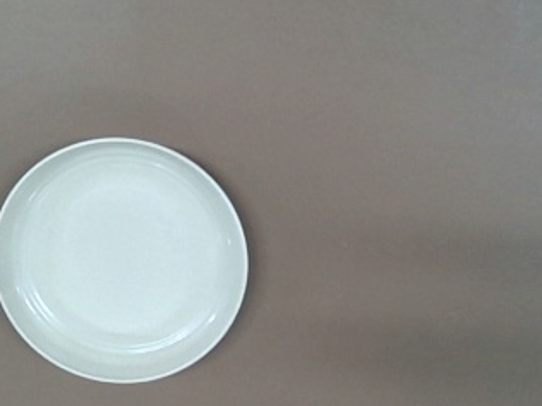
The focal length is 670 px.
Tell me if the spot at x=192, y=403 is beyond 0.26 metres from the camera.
Yep.

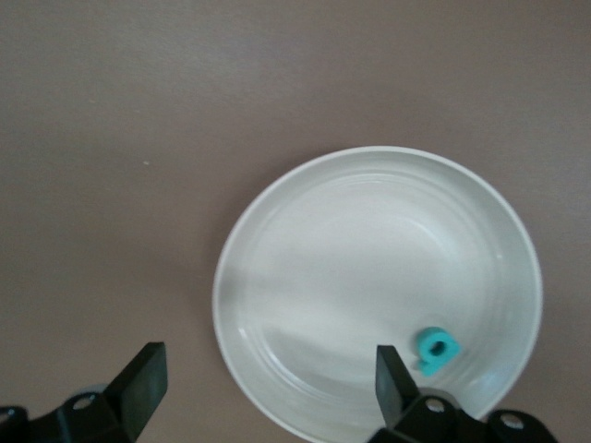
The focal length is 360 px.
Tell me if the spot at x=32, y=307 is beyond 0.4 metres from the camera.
Nope.

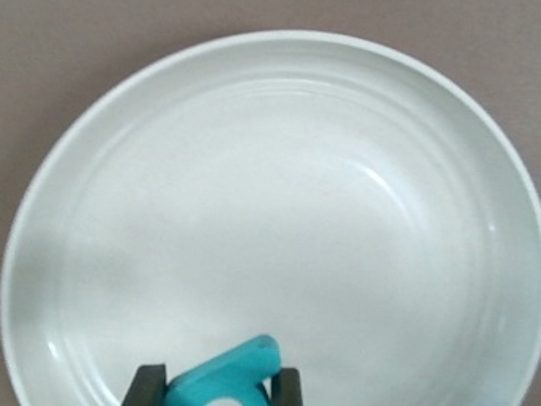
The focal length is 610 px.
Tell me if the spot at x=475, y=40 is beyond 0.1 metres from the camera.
Yep.

